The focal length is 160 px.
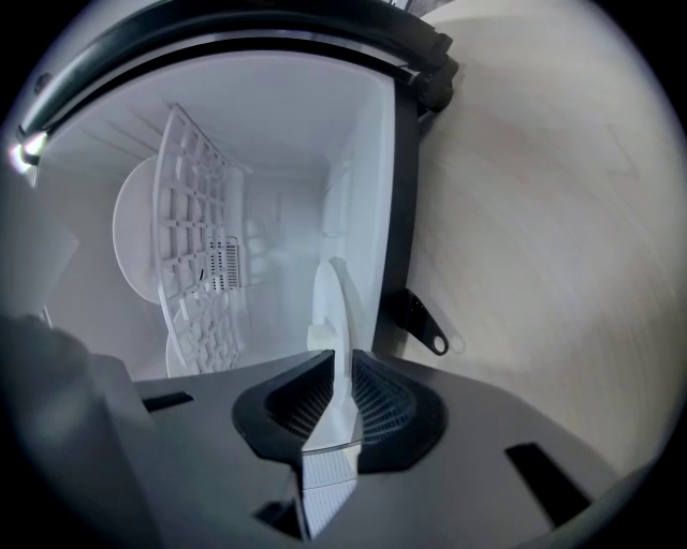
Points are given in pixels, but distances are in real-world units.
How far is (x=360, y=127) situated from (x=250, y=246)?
0.242 metres

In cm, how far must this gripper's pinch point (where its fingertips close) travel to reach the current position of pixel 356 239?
8.2

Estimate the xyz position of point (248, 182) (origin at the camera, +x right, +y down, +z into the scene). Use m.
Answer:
(-0.161, -0.152, 0.231)

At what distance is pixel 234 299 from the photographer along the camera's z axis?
0.261 metres

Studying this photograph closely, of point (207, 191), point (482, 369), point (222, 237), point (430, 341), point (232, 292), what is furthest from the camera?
point (232, 292)

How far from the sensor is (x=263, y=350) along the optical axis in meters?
0.296

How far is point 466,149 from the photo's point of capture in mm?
81

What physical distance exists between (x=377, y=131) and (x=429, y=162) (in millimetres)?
55

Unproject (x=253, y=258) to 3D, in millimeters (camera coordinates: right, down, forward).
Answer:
(-158, -23, 263)

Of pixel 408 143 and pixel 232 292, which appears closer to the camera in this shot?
pixel 408 143

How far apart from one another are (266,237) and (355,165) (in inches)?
7.96

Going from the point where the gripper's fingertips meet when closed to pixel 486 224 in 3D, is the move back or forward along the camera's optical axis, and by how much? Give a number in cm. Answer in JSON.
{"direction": "back", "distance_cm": 3.0}

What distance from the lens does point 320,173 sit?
24.4 cm

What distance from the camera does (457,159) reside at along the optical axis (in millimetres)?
89

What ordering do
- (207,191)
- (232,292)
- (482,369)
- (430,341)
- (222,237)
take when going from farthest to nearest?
1. (232,292)
2. (222,237)
3. (207,191)
4. (430,341)
5. (482,369)

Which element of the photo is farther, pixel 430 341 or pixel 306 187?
pixel 306 187

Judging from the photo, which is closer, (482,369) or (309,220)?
(482,369)

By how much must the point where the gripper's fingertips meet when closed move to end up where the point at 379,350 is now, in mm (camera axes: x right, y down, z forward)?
(35, 9, 13)

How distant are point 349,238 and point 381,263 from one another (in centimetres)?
4.7

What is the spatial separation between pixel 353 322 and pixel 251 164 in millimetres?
270

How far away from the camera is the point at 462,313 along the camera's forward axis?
95 millimetres

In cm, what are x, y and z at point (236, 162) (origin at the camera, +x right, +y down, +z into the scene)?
(-16.3, -16.7, 19.2)

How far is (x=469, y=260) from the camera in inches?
3.53

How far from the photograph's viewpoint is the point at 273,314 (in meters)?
0.293

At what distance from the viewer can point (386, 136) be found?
8.7 centimetres

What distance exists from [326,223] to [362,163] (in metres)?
0.116

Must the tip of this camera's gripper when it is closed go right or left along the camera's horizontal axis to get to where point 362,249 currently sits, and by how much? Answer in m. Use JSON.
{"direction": "right", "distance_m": 0.020}
